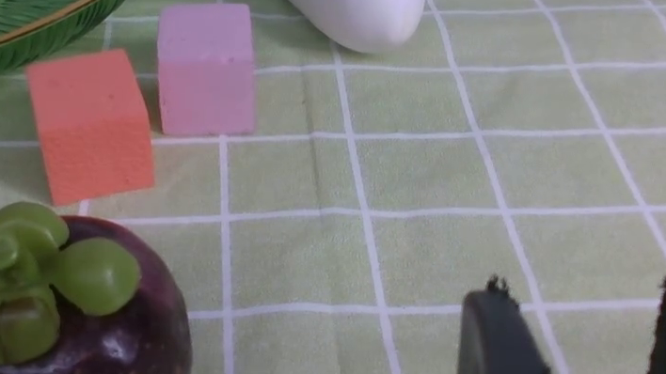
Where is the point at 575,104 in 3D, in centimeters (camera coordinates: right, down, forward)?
(9.3, -3.2, 33.9)

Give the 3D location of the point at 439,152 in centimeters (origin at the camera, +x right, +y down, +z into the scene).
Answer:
(3.9, -1.3, 31.5)

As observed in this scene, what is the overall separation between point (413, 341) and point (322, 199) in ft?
0.201

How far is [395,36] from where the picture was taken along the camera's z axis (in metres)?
0.330

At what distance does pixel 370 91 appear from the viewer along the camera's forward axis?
1.102 ft

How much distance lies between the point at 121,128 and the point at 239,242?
2.10 inches

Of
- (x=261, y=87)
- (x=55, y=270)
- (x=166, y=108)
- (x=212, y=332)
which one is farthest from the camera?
(x=261, y=87)

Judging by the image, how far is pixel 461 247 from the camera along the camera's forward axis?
285mm

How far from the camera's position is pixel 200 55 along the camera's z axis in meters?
0.289

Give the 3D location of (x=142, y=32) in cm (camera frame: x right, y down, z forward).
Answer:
(-8.1, -6.6, 35.5)

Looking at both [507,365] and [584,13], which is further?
[584,13]

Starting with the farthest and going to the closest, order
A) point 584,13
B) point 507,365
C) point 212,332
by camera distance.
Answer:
1. point 584,13
2. point 212,332
3. point 507,365

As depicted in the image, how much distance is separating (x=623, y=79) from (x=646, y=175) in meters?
0.053

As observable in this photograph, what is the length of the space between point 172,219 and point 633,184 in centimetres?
16.1

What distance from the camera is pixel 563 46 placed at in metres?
0.365

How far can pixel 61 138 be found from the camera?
265 mm

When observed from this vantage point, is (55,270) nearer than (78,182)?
Yes

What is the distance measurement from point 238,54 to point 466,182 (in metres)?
0.092

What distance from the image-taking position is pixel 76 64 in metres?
0.280

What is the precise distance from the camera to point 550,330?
266mm

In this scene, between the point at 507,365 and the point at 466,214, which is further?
the point at 466,214

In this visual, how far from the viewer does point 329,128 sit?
31.9cm

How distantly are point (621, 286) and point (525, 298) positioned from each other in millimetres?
32
